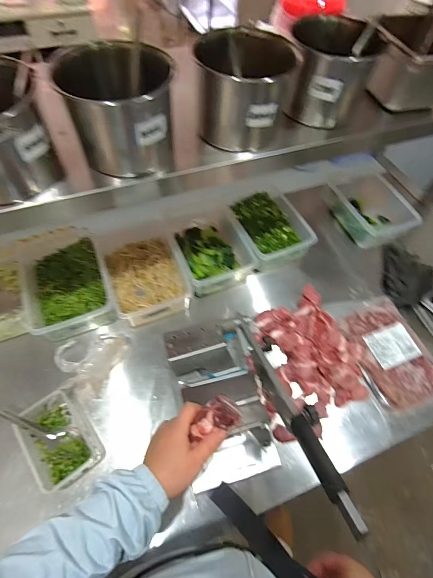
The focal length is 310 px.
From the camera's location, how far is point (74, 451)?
0.520 meters

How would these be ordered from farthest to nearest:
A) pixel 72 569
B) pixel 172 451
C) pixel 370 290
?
pixel 370 290, pixel 172 451, pixel 72 569

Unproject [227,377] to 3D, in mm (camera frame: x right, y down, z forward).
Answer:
(18, 146, 517)

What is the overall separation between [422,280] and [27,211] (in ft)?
3.054

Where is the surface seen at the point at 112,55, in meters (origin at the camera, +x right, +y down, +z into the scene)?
(-0.137, -0.308, 0.411)

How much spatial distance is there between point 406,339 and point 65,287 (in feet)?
2.375

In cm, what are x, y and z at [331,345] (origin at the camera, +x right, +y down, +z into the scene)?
(22.7, 11.2, 61.6)

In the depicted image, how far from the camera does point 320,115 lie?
55.4 cm

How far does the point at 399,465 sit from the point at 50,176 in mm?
1553

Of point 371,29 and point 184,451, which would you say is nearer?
point 184,451

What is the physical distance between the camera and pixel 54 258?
2.253 ft

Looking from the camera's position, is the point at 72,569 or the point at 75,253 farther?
the point at 75,253

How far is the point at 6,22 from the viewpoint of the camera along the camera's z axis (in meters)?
1.616

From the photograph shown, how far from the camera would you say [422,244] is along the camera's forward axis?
2.944ft

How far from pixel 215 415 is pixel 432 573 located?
133.0 cm

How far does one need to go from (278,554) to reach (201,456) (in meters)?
0.188

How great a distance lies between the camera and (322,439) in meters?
0.571

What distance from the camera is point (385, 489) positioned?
4.007 ft

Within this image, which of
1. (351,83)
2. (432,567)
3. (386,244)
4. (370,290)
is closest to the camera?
(351,83)

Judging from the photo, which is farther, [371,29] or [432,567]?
[432,567]

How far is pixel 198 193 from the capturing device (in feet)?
2.562

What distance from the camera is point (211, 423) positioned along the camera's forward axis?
401 mm

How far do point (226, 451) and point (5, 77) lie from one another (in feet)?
1.982
